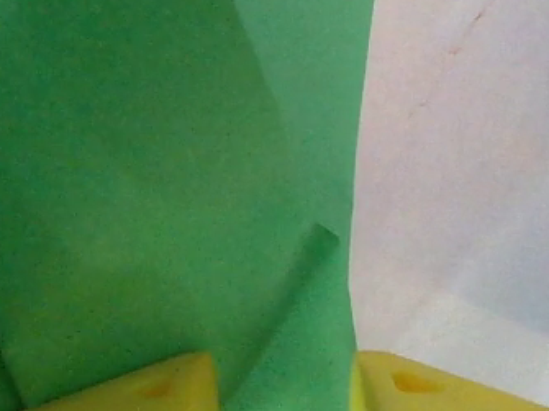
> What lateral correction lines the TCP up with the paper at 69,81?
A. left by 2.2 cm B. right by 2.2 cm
A
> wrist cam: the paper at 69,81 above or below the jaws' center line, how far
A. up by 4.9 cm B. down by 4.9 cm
A
